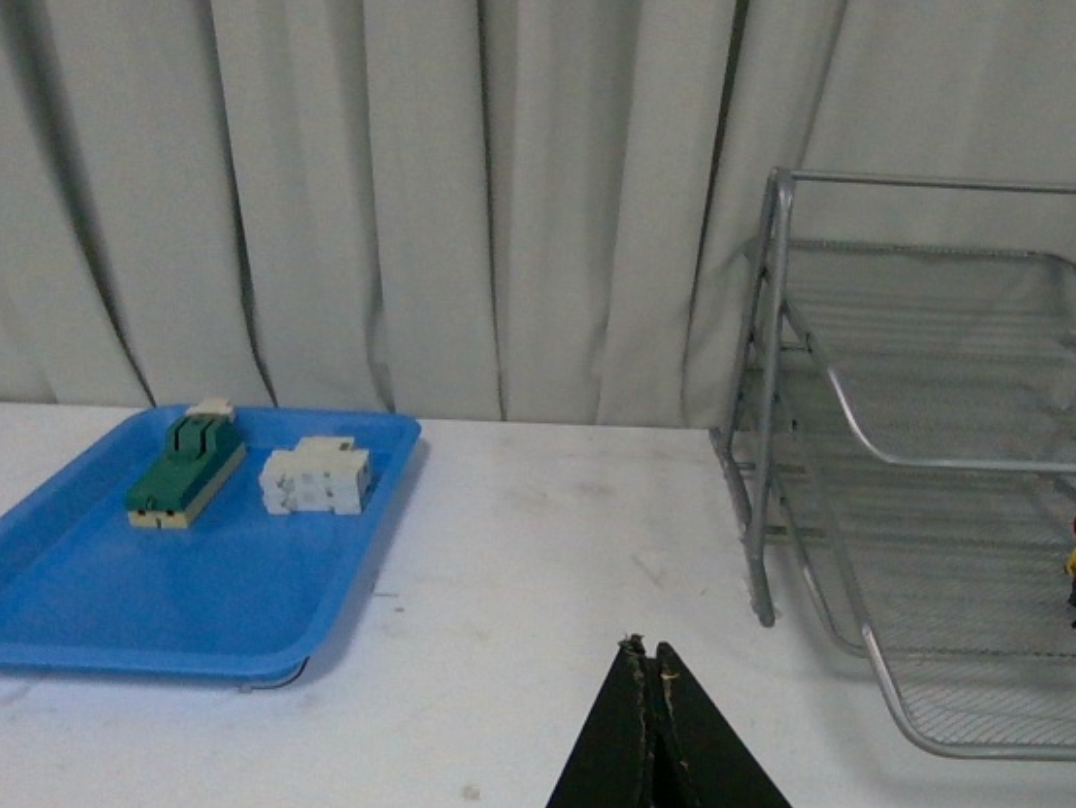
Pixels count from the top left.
What is the depth value of the white terminal block @ [311, 476]? Answer in a sentence.
Answer:
The range from the camera to the white terminal block @ [311, 476] is 0.598 metres.
Is the white terminal block @ [311, 476] small enough across to fit a 0.1 metres opening? Return a boolean.
Answer:
true
Q: distance between the green-and-cream block @ [183, 469] and the white terminal block @ [311, 476]? Answer in a sentence.
Answer:
In the real scene, the green-and-cream block @ [183, 469] and the white terminal block @ [311, 476] are separated by 0.106 metres, point to point.
